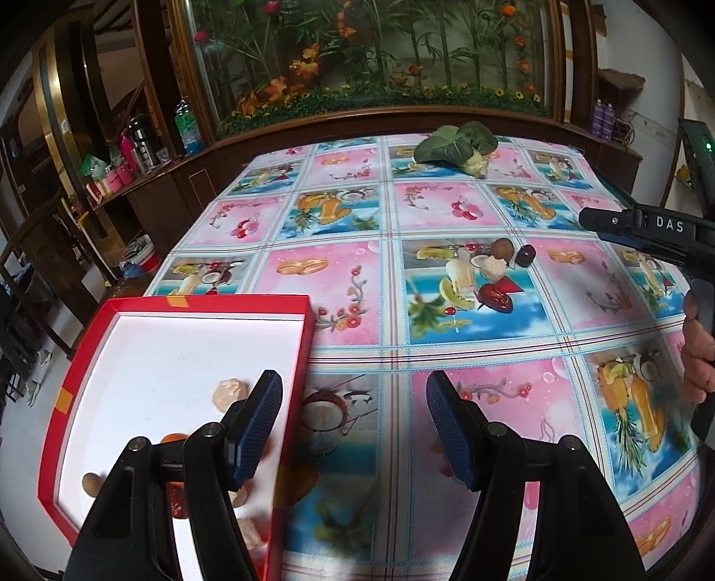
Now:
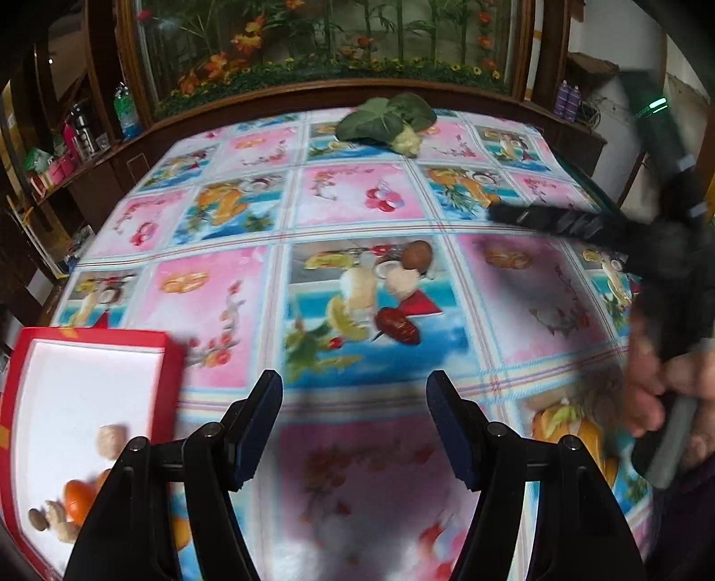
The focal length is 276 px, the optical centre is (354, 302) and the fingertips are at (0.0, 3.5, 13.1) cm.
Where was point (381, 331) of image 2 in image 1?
[483, 303]
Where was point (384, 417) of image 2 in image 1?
[493, 363]
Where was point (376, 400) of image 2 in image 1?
[486, 351]
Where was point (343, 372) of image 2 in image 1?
[459, 331]
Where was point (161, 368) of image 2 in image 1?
[303, 329]
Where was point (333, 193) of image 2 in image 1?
[424, 204]
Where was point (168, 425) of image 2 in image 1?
[302, 378]
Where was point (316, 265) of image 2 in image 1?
[424, 256]
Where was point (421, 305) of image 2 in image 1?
[509, 286]
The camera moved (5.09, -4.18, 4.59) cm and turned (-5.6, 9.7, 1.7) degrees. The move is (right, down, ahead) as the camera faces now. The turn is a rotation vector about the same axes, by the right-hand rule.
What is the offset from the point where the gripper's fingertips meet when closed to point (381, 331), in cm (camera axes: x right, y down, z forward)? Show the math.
Match in image 1: (483, 303)
Lens distortion: small
With the camera's turn undone = (483, 303) rotated by (5.6, -9.7, -1.7) degrees = (430, 274)
Disparity in y = 274 - 331 = -57 px
Pixels from centre = 274 - 302 = -28 px
Depth = (focal length × move down - pixels from centre × move ahead) / disparity = (276 × (-4.18) - (-28) × 4.59) / (-57) = (-1153.68 - (-128.52)) / (-57) = -1025.16 / (-57) = 18.0 cm
Right of the camera = (x - centre x) × depth / focal length = (381 - 354) × 18.0 / 276 = 1.8 cm
Down from the camera = (y - centre y) × depth / focal length = (331 - 302) × 18.0 / 276 = 1.9 cm
Offset = (right, down, depth) - fingertips = (1.8, 1.9, 18.0) - (0.0, 3.5, 13.1) = (1.8, -1.6, 4.9) cm
Between the fingers? no
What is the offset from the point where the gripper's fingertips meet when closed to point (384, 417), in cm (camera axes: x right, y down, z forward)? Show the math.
Match in image 1: (493, 363)
Lens distortion: large, but it has little effect on this depth
With the camera's turn undone = (493, 363) rotated by (5.6, -9.7, -1.7) degrees = (438, 329)
Disparity in y = 329 - 417 = -88 px
Pixels from centre = 329 - 302 = 27 px
Depth = (focal length × move down - pixels from centre × move ahead) / disparity = (276 × (-4.18) - 27 × 4.59) / (-88) = (-1153.68 - 123.93) / (-88) = -1277.61 / (-88) = 14.5 cm
Right of the camera ≈ 1.7 cm
Down from the camera ≈ 6.4 cm
Offset = (right, down, depth) - fingertips = (1.7, 6.4, 14.5) - (0.0, 3.5, 13.1) = (1.7, 2.9, 1.4) cm
Between the fingers? no
